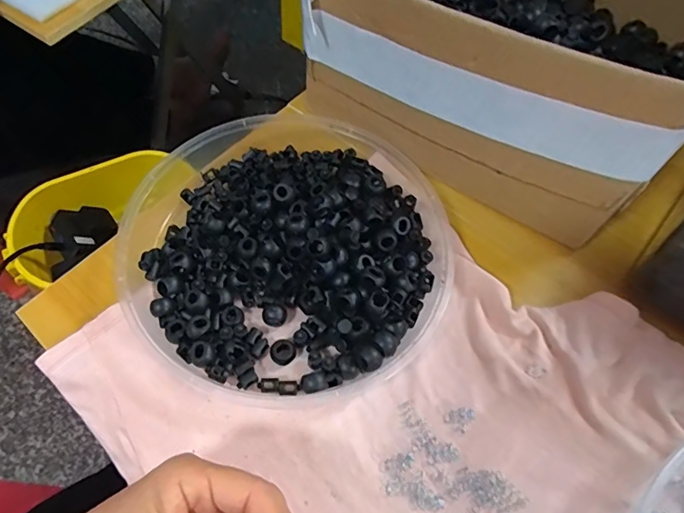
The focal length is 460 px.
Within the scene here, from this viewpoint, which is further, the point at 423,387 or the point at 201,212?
the point at 201,212

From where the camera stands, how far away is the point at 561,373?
334 mm

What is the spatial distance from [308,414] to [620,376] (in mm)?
212

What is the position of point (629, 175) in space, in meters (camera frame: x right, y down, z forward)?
(0.180, -0.051, 0.319)

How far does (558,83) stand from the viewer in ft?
0.94

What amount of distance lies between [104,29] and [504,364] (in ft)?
4.62

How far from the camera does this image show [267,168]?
38.7 cm

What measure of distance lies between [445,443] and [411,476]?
0.100 feet

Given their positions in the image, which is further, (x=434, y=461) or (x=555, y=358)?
(x=555, y=358)

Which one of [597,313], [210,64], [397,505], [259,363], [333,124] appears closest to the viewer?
[397,505]

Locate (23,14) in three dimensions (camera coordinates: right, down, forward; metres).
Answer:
(-0.372, -0.283, 0.505)

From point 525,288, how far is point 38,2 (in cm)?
60.3

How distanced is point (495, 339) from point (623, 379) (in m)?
0.08

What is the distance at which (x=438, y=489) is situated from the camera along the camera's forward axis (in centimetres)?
29.2

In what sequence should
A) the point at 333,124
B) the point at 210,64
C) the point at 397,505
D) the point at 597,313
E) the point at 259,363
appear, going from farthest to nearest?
the point at 210,64, the point at 333,124, the point at 597,313, the point at 259,363, the point at 397,505

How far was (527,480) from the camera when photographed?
29.7 cm

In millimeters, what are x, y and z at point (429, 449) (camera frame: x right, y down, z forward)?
(54, 122, 303)

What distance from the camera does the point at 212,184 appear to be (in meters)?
0.38

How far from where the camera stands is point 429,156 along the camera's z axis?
401 millimetres

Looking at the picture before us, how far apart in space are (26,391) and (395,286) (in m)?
0.78

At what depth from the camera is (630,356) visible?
1.129 ft

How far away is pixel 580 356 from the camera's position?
33.8 centimetres
